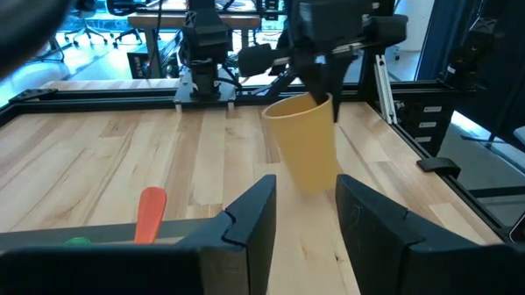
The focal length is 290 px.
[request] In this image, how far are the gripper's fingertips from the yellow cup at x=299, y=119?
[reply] 192 millimeters
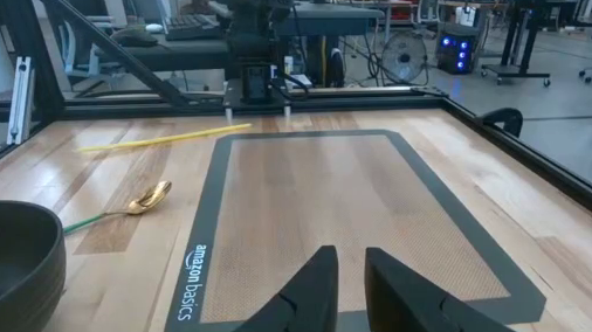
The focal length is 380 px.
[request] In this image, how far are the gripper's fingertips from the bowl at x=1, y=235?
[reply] 289 millimeters
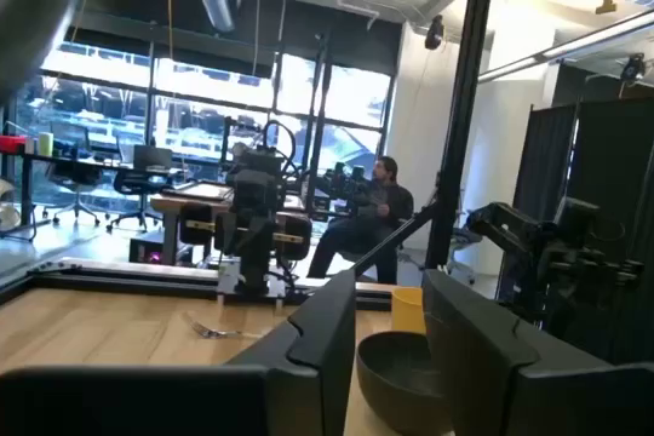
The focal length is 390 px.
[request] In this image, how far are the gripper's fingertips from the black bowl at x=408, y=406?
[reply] 327 millimeters
